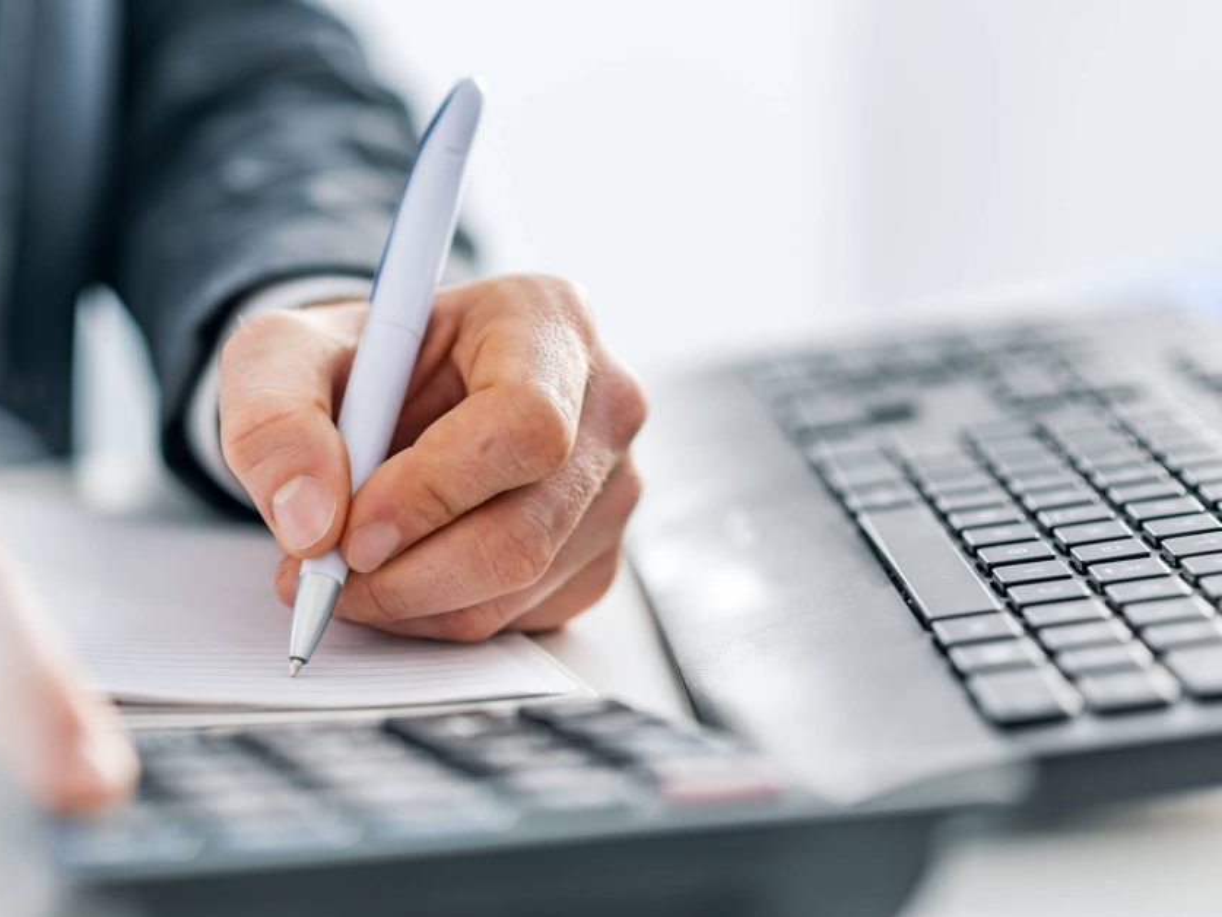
How far does the camera sit from the white pen near (392, 333)?
[A] 27.1 centimetres
[B] 52.1 centimetres
[C] 14.1 centimetres
[D] 100.1 centimetres
-> B
Find the depth of the keyboard key near (927, 564).
[A] 7.0 centimetres
[B] 49.3 centimetres
[C] 13.5 centimetres
[D] 25.8 centimetres
-> B
For this image, is point (481, 438) less than 90 centimetres away from the camera?
[A] No
[B] Yes
-> B
What is the depth value of point (726, 799)?
[A] 38.7 centimetres
[B] 24.3 centimetres
-> A
How far off is point (489, 475) from whoever took this picture?
[A] 50.1 centimetres
[B] 82.2 centimetres
-> A
Estimate how far point (212, 197) lies from the white pen near (392, 333) in the physical scene.
[A] 38.0 centimetres
[B] 10.7 centimetres
[C] 20.1 centimetres
-> C
Please give distance of the keyboard key near (927, 564) from point (489, 475).
[A] 26.3 centimetres
[B] 9.7 centimetres
[C] 5.9 centimetres
[D] 16.0 centimetres
-> B
